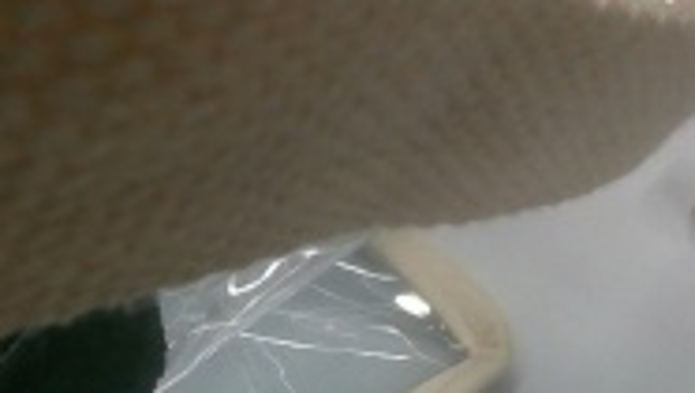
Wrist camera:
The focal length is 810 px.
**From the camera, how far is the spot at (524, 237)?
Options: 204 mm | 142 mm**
204 mm

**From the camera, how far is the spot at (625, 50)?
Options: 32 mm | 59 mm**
59 mm

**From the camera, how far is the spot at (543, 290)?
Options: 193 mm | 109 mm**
193 mm

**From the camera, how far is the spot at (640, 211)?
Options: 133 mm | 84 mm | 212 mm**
212 mm

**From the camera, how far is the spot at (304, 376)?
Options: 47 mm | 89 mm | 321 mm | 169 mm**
169 mm

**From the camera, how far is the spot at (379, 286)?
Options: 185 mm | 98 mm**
185 mm

